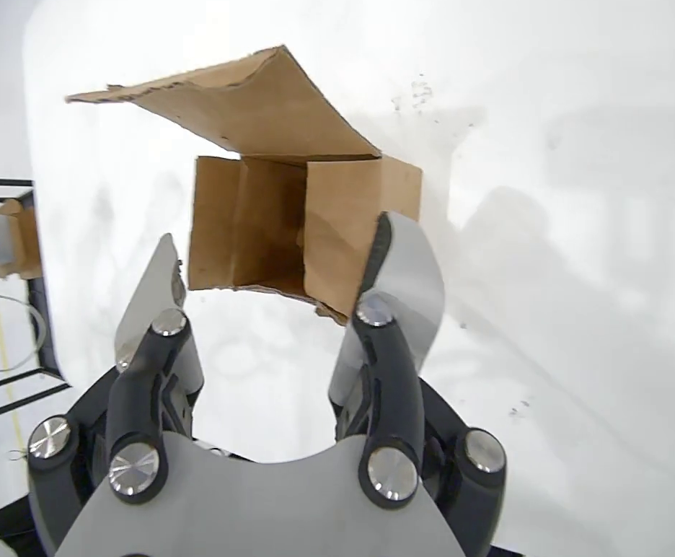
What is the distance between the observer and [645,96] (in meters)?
0.167

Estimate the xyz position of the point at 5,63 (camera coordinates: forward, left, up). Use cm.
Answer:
(165.6, 207.2, 132.4)

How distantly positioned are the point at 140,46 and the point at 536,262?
41.0 centimetres

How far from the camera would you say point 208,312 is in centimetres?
33.1

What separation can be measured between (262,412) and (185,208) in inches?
8.01

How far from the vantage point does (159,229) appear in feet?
1.131

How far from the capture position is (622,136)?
0.573 feet

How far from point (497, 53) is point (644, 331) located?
0.162 metres

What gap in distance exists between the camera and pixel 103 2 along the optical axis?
1.073ft

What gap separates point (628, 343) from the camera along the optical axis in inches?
7.62

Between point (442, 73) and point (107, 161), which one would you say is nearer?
point (442, 73)

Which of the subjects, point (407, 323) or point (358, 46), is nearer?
point (407, 323)

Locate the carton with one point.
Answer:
(298,222)

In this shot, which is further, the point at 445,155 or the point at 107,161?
the point at 107,161

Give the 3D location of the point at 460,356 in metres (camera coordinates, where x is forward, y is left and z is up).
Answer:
(0.233, -0.072, -0.047)

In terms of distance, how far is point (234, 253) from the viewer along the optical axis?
20.0cm

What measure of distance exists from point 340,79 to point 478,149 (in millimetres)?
105

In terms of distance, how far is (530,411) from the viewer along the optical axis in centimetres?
22.1
